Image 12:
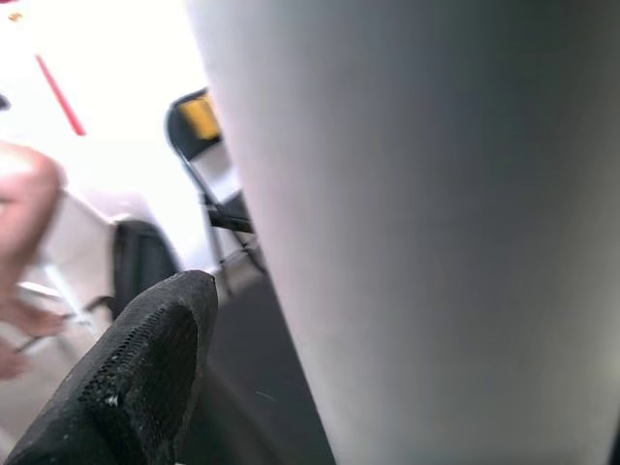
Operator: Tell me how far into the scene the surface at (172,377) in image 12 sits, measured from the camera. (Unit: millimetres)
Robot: It's roughly 73 mm from the lens.
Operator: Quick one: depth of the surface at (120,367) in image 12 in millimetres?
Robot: I'd say 63 mm.
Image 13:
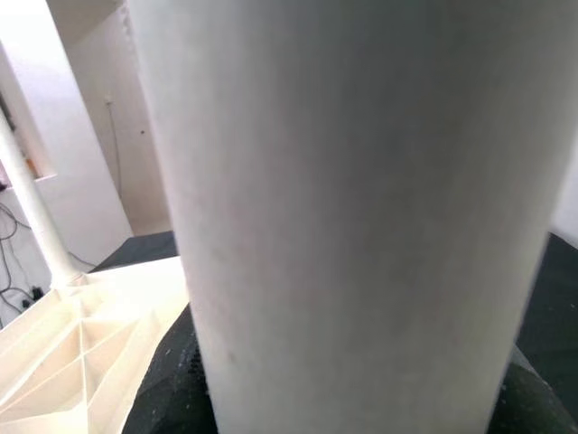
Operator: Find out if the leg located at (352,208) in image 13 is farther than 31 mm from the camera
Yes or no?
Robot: Yes.
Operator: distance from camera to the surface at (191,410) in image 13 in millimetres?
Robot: Approximately 64 mm.
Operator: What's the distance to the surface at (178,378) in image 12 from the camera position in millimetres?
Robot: The camera is 76 mm from the surface at (178,378) in image 12.
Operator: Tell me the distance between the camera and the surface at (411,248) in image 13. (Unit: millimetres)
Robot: Maybe 50 mm.
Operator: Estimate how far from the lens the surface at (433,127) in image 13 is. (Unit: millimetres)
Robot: It's roughly 45 mm from the lens.
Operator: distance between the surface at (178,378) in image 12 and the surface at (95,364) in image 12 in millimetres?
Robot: The distance is about 17 mm.
